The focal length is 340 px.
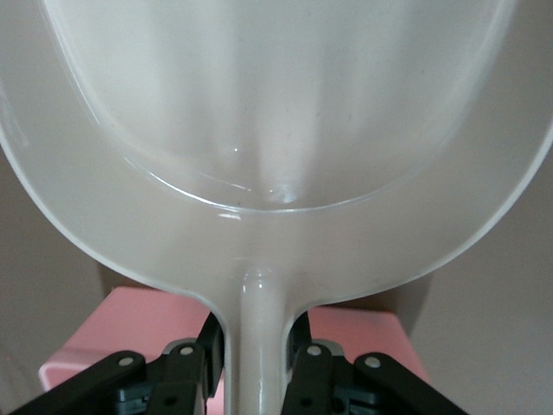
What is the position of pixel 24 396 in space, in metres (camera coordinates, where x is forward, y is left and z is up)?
(0.396, 0.302, -0.220)

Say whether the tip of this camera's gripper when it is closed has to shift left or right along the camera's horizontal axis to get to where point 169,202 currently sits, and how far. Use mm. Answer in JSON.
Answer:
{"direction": "left", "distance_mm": 50}

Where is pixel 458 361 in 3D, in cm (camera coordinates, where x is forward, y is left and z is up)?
(34.9, -18.8, -15.8)

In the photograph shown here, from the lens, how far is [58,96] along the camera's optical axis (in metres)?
0.156

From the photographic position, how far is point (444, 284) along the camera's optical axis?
1.015 feet

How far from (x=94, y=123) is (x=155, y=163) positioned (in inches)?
1.42

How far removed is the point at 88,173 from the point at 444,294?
307 mm

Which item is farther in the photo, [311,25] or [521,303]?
[521,303]

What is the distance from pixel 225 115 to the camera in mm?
179

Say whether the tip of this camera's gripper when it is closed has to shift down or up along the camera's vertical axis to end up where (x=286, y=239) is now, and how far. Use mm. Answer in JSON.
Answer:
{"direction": "up", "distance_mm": 47}

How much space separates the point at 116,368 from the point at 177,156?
4.52 inches

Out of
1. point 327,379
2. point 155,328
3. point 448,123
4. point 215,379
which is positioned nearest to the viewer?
point 327,379

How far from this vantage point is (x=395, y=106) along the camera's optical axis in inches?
6.69

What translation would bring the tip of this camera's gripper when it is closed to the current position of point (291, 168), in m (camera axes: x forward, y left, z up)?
(0.023, -0.017, 0.086)

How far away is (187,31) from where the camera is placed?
0.533 ft

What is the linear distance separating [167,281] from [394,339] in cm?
24.1

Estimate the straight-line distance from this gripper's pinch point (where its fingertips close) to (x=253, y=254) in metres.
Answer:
0.041

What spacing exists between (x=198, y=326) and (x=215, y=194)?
0.499 feet

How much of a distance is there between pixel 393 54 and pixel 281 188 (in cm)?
8.9

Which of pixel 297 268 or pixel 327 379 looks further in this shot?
pixel 297 268

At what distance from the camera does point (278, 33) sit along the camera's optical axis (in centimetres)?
16.1

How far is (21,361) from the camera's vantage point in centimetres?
36.4

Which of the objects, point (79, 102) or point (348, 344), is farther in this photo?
point (348, 344)

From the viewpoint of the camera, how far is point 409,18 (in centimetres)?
15.4

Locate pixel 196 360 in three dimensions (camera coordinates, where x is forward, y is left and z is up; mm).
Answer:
(113, 28, -50)

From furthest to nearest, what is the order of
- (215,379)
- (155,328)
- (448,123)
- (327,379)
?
1. (155,328)
2. (448,123)
3. (215,379)
4. (327,379)

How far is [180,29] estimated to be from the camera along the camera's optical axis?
16.2 centimetres
